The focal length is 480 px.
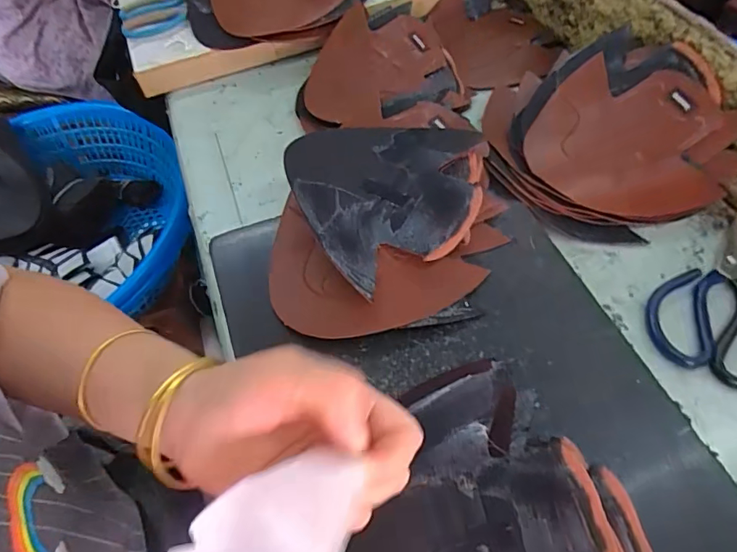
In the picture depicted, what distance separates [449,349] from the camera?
1.273 ft

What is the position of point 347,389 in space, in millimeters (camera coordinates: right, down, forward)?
(-9, 45, 191)

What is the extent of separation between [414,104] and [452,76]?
12.2cm

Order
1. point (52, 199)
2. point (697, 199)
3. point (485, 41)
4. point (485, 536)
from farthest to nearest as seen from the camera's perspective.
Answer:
point (52, 199)
point (485, 41)
point (697, 199)
point (485, 536)

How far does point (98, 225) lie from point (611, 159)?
79.1 centimetres

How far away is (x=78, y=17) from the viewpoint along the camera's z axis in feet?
2.977

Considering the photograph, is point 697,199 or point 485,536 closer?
point 485,536

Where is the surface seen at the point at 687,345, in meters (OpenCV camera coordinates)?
(0.267, 0.059, 0.414)

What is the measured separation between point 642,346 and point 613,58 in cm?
31.1

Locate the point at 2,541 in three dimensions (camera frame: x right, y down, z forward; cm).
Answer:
(-14.7, 10.7, 18.6)

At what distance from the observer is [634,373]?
37.5 cm

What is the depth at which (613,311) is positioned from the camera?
1.427 ft

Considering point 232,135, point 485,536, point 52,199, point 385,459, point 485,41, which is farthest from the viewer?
point 52,199

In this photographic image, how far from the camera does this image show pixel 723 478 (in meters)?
0.333

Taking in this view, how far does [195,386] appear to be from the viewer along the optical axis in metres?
0.215

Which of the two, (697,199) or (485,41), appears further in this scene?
(485,41)

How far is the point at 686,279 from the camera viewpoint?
44.7 centimetres

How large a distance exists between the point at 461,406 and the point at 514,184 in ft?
0.799

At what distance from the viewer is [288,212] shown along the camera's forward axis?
45.4 centimetres

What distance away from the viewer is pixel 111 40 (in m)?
0.665

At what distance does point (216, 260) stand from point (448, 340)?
8.78 inches

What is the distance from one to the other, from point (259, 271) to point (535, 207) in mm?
274
